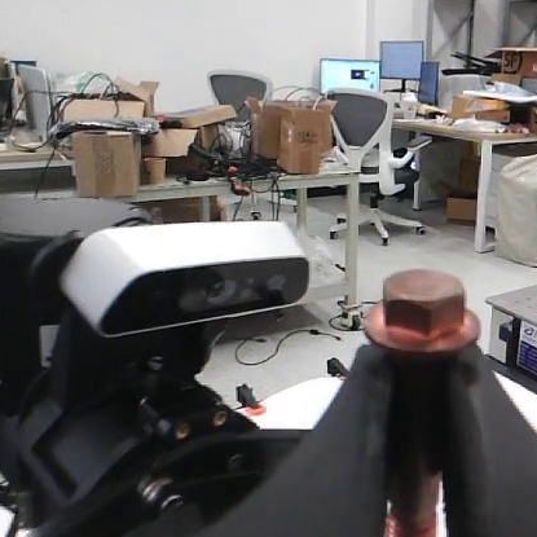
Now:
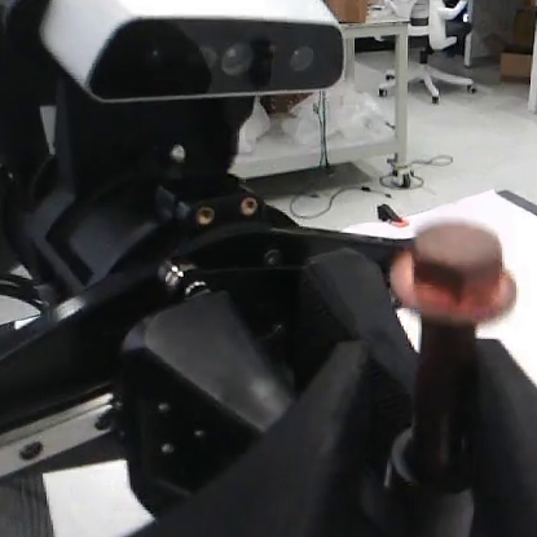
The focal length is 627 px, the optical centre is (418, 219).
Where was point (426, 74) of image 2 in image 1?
[376, 217]
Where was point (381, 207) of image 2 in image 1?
[330, 361]
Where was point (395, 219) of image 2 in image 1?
[344, 373]
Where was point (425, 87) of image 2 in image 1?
[375, 229]
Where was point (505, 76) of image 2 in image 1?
[451, 219]
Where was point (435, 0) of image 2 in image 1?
[384, 151]
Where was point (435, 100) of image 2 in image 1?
[385, 241]
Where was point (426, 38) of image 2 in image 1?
[376, 184]
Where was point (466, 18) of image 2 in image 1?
[414, 166]
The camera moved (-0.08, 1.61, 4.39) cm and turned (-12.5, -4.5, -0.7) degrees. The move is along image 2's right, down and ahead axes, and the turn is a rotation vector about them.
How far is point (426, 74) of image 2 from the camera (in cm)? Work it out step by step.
In image 1: (376, 217)
Lens distortion: small
Without the rotation = (376, 217) rotated by (12.5, 4.5, 0.7) degrees = (426, 78)
Parallax in y = 78 - 74 = 4 px, too small to triangulate
Estimated depth ≈ 468.1 cm
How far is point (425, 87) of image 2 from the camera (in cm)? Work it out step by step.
In image 1: (375, 229)
Lens distortion: small
Without the rotation = (375, 229) rotated by (12.5, 4.5, 0.7) degrees = (425, 90)
Parallax in y = 90 - 87 = 3 px, too small to triangulate
Estimated depth ≈ 462.0 cm
